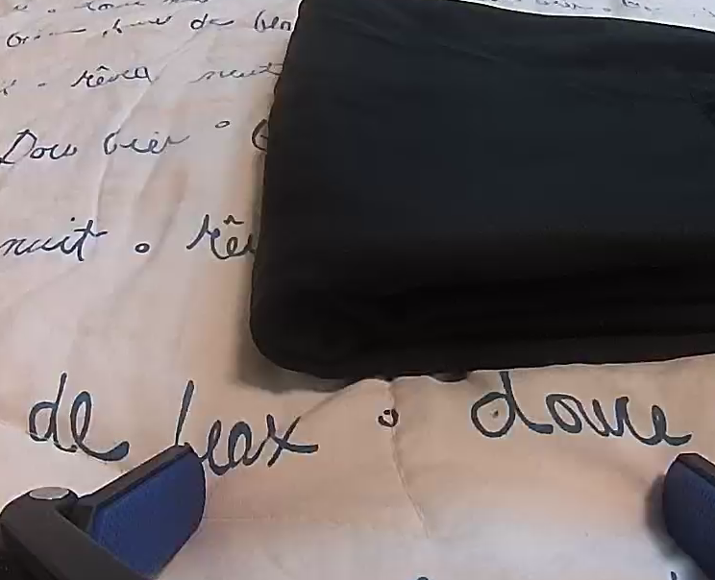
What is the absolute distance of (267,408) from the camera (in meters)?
0.163

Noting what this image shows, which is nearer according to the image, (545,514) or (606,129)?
(545,514)

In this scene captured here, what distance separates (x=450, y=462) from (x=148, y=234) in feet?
0.405

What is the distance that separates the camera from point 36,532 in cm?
8.8

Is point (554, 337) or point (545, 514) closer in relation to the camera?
point (545, 514)

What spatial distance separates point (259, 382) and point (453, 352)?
0.046 m

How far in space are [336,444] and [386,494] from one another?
0.017m

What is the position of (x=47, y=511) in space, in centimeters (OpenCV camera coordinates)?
(-4.6, 3.2, 9.5)

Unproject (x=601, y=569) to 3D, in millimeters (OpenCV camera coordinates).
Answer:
(45, 54, 125)

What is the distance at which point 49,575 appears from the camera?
0.263 ft

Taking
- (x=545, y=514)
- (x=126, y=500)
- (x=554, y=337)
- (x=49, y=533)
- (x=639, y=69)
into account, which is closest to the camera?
(x=49, y=533)

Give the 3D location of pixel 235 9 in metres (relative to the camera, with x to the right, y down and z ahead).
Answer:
(-0.075, -0.166, 0.403)

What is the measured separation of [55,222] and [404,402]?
138 millimetres

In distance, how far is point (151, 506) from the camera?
119mm

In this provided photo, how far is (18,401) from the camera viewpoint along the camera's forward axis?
0.161m

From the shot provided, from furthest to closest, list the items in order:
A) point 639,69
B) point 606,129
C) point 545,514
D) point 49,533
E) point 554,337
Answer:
point 639,69
point 606,129
point 554,337
point 545,514
point 49,533

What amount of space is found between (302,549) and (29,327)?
0.100 metres

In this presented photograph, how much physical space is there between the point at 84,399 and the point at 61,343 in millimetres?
22

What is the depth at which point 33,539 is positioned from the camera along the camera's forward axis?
0.086 meters

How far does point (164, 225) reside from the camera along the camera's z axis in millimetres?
223

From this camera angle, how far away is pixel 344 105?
0.796 feet

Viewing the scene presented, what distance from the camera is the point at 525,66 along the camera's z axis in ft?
0.893

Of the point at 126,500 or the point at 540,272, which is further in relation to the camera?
the point at 540,272
